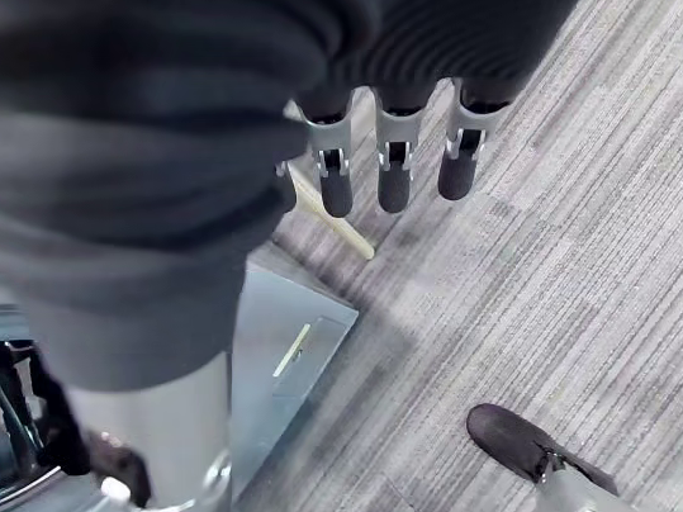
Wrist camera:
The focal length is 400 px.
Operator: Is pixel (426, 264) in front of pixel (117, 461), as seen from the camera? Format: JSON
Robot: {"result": false}
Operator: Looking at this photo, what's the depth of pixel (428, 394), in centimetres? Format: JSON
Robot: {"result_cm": 61.3}
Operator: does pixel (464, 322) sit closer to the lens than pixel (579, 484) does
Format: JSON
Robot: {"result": false}
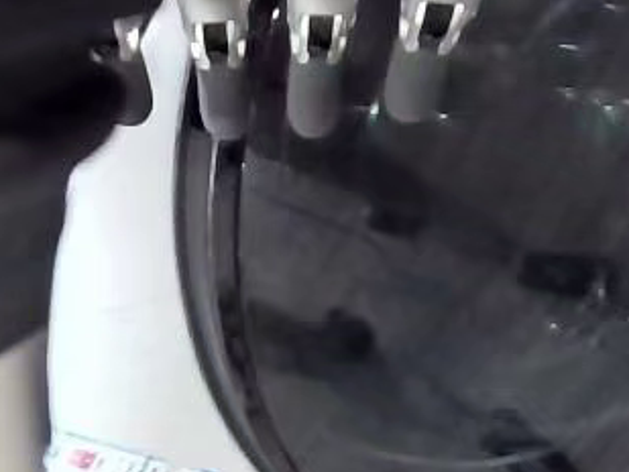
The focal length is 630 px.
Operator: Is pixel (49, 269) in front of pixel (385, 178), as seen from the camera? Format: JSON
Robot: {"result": true}
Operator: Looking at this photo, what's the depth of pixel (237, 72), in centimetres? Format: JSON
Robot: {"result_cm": 14.4}
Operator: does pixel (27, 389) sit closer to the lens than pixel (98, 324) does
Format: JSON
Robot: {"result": true}
